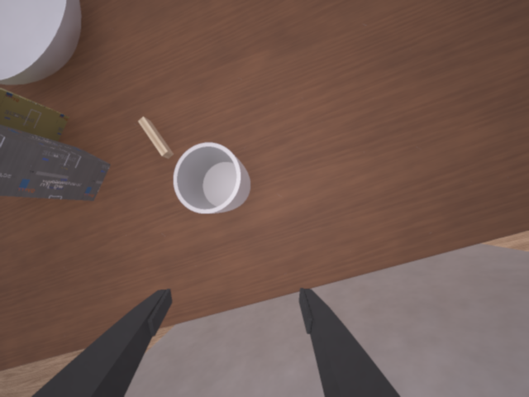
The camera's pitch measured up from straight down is 10 degrees.
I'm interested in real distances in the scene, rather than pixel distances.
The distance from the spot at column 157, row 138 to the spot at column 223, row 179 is 11.8 cm.
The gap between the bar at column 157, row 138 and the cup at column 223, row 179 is 6.1 cm.
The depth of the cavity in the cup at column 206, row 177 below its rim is 5.6 cm.
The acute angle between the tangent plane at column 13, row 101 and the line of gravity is 13 degrees.
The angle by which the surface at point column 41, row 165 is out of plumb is 0 degrees.
